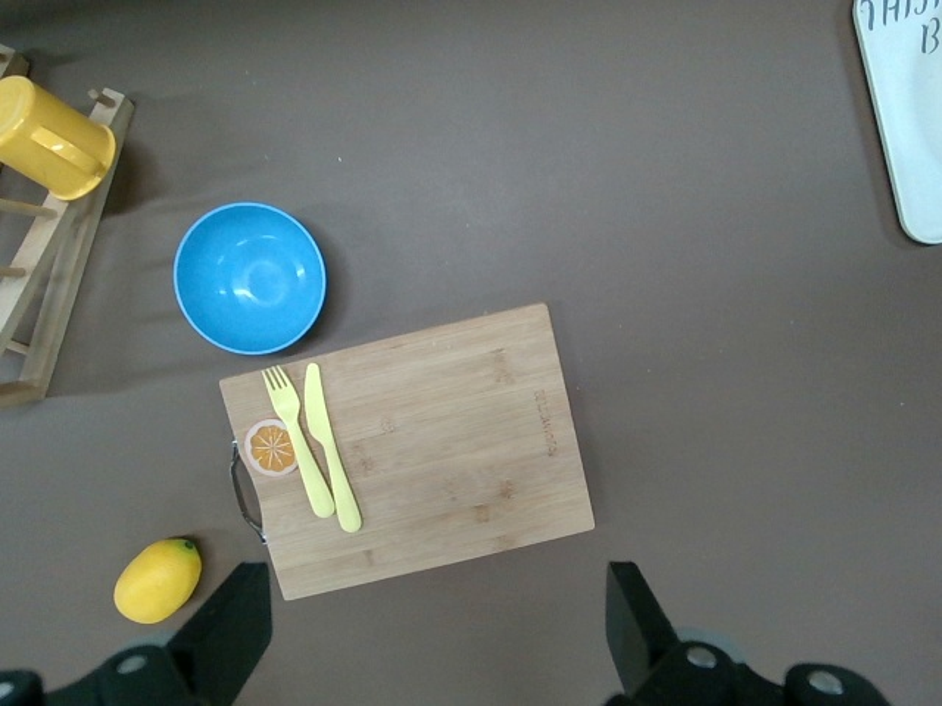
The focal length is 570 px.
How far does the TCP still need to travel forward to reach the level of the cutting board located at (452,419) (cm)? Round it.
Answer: 40 centimeters
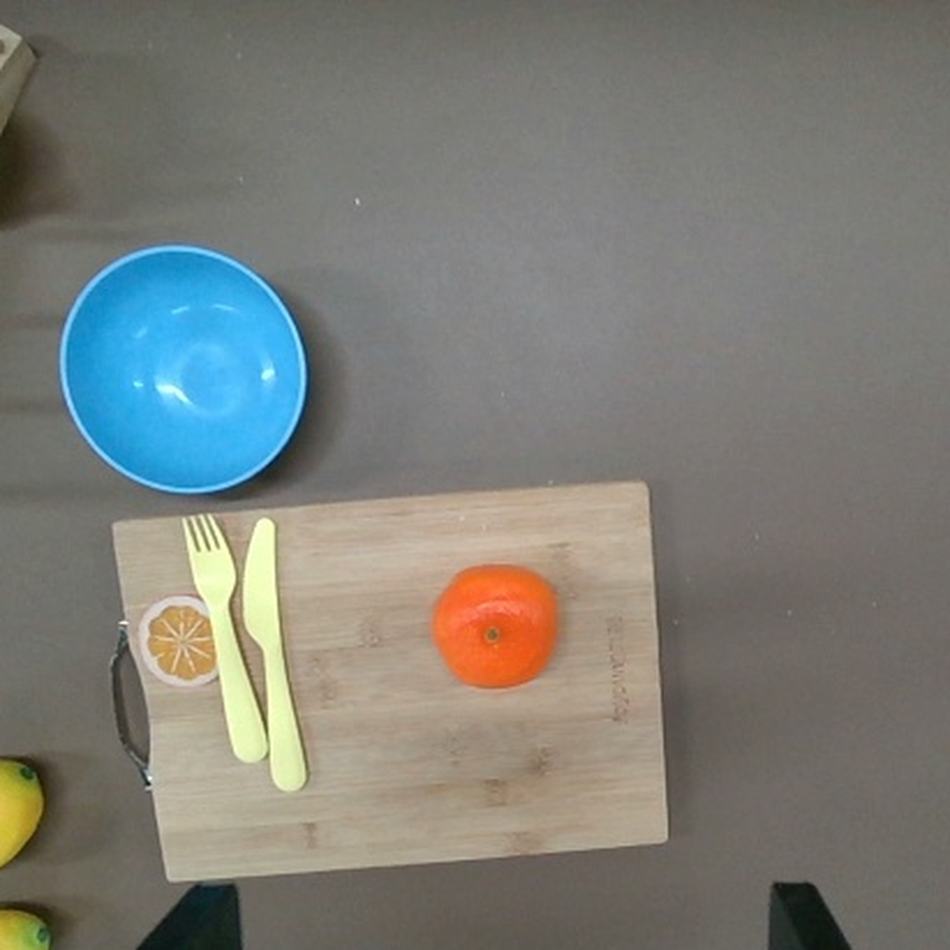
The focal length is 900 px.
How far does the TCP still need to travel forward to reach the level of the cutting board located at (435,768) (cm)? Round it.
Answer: 40 centimeters
